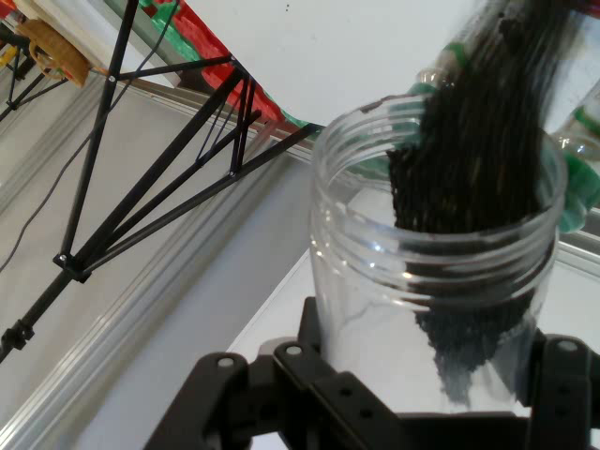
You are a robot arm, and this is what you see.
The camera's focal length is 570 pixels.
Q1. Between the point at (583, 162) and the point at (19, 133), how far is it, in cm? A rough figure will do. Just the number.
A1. 322

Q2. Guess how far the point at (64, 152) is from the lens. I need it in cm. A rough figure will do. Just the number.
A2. 244

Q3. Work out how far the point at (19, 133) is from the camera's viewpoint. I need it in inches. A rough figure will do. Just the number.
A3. 119

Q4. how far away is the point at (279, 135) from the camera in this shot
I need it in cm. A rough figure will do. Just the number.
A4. 117

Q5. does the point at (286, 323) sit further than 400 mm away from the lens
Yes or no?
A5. Yes

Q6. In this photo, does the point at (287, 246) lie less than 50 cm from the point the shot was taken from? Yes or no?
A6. No

